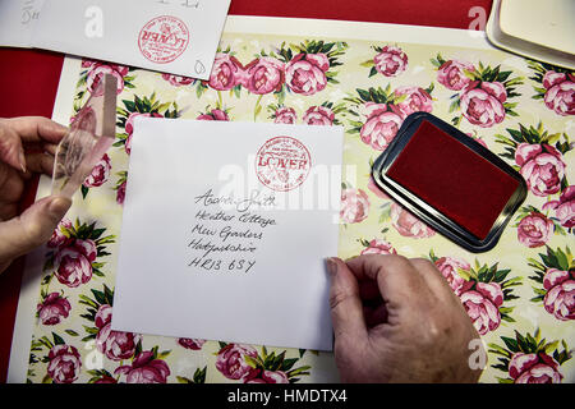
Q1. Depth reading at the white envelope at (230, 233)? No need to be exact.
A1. Maybe 30cm.

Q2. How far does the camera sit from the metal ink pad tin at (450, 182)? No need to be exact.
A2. Its depth is about 29cm.

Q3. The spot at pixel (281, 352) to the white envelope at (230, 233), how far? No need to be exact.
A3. 9cm or so.

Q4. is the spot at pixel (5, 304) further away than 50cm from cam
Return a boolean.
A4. false

